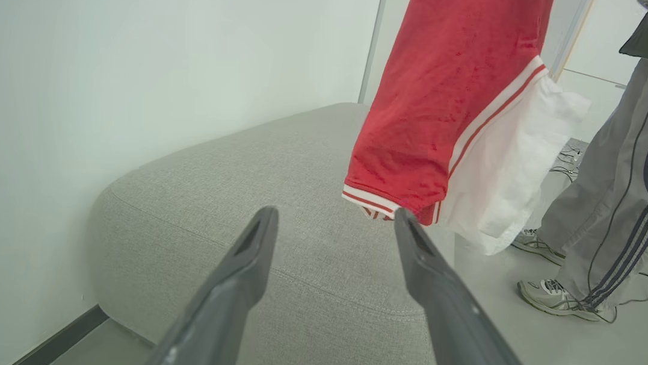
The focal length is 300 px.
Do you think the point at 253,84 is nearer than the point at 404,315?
No

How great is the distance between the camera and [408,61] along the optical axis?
276 mm

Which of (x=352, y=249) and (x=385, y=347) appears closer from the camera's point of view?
(x=385, y=347)

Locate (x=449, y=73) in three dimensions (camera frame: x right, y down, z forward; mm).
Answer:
(110, -95, 259)

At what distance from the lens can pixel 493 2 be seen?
23.7 centimetres

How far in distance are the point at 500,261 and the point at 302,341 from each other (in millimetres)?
930

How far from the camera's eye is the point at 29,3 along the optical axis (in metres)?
0.337

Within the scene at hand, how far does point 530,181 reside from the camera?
0.232 m

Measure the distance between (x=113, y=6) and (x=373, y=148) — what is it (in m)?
0.430

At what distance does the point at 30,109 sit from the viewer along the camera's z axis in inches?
14.46

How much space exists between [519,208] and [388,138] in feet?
0.428

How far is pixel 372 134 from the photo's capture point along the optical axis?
293mm

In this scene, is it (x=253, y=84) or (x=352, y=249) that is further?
(x=253, y=84)

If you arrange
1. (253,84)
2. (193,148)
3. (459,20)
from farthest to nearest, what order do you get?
1. (253,84)
2. (193,148)
3. (459,20)

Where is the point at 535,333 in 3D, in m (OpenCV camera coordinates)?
(0.571, 0.404, 0.722)

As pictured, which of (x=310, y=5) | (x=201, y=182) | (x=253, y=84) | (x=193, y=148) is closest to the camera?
(x=201, y=182)

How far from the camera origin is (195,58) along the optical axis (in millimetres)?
589

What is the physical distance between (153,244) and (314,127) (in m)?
0.492

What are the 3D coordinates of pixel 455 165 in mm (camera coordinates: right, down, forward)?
(134, -17, 296)

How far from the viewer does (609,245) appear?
2.470ft

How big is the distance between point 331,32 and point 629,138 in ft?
3.209

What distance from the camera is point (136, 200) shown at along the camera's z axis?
1.338 feet

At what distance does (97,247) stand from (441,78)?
493 mm
